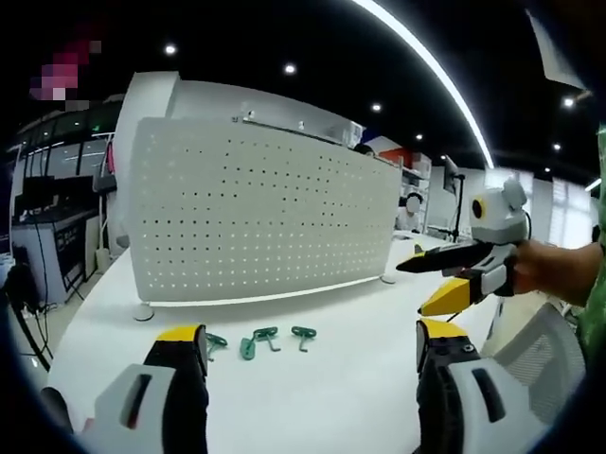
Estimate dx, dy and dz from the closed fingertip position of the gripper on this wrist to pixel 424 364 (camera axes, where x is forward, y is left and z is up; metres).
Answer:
(-0.058, -0.057, -0.012)

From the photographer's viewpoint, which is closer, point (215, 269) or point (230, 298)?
point (215, 269)

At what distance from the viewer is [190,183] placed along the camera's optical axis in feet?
1.014

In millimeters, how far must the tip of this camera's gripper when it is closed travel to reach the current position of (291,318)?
285

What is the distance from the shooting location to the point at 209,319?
0.324 meters

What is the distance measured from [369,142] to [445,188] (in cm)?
253.4

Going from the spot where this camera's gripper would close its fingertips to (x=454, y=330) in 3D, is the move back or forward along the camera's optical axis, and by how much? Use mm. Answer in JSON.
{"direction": "back", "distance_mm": 45}

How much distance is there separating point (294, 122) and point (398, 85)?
1.777 m

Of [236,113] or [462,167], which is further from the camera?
[462,167]

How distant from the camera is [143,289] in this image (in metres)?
0.289

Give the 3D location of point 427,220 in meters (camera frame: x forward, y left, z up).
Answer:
(4.479, -3.054, 0.272)

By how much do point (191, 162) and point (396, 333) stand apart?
0.512 metres

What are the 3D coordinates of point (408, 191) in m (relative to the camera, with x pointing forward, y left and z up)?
(3.863, -2.155, 0.859)

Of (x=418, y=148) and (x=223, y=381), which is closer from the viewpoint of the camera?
(x=223, y=381)

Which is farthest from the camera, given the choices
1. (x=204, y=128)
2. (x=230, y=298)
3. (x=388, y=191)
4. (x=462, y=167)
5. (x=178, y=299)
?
(x=462, y=167)

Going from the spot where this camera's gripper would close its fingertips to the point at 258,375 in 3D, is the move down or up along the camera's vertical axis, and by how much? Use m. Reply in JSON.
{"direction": "down", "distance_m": 0.151}

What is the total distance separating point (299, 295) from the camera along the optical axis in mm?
475

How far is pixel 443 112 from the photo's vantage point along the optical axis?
2.516m

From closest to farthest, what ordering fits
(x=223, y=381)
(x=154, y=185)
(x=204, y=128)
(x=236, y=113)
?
(x=223, y=381) < (x=154, y=185) < (x=204, y=128) < (x=236, y=113)

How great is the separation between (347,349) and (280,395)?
0.486 ft

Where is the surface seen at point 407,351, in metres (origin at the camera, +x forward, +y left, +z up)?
(0.282, -0.180, -0.217)

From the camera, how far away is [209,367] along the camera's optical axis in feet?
0.694

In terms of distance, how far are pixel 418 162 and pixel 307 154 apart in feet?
16.718

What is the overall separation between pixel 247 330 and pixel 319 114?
3.495m

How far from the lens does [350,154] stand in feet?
1.546

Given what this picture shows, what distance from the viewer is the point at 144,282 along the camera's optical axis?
0.949 feet

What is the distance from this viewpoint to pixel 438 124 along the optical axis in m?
2.949
